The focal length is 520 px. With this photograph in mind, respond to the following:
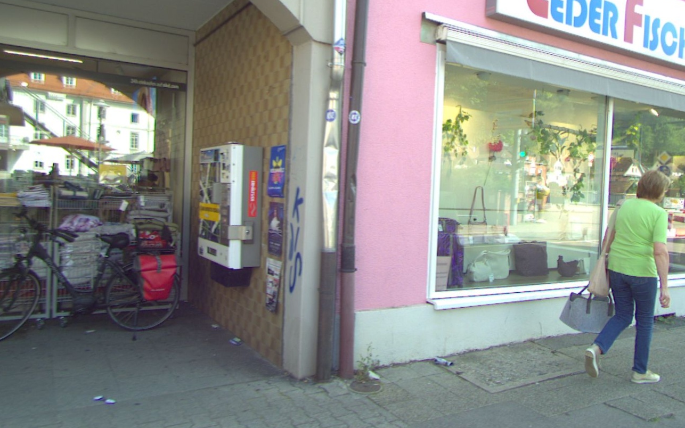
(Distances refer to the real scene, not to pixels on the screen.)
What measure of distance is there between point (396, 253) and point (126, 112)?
23.5ft

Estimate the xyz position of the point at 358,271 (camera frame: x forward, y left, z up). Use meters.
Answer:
(4.22, -0.13, -0.44)

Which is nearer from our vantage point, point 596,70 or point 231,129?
point 231,129

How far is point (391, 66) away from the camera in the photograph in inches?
170

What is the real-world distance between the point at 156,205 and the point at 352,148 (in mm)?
2902

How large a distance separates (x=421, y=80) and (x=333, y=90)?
90 cm

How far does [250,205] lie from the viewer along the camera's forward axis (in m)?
4.53

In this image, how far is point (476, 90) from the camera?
6266mm

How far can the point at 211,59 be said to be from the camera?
5.86 metres

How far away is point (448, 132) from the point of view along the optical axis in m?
5.82

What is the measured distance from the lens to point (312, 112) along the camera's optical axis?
3.92 meters

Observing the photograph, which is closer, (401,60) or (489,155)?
(401,60)

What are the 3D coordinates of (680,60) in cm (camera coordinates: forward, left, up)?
(627, -403, 175)

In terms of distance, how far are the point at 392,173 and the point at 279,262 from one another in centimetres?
116

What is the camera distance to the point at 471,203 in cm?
610

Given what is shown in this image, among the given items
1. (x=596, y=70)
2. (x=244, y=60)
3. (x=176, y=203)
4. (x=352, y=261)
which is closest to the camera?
(x=352, y=261)

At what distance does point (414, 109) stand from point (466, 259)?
1978 millimetres

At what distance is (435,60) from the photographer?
4545 mm

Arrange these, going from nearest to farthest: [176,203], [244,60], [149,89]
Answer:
[244,60] < [176,203] < [149,89]

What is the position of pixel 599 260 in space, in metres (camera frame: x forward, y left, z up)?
(4.26, -2.06, -0.36)

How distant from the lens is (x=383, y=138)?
4279 millimetres

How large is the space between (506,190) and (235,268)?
354 centimetres

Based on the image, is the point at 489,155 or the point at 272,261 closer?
the point at 272,261
